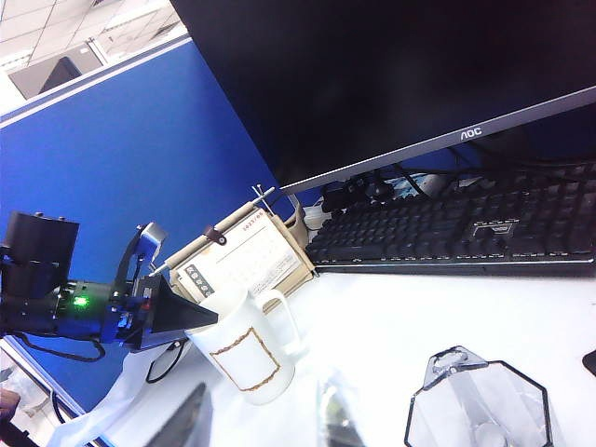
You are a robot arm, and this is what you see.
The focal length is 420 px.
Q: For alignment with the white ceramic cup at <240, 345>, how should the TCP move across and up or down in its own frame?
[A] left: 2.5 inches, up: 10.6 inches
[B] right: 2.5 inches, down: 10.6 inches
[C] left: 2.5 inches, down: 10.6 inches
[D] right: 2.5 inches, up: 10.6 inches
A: [C]
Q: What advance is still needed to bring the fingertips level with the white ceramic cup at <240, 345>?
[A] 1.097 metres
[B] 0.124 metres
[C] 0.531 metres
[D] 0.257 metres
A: [D]
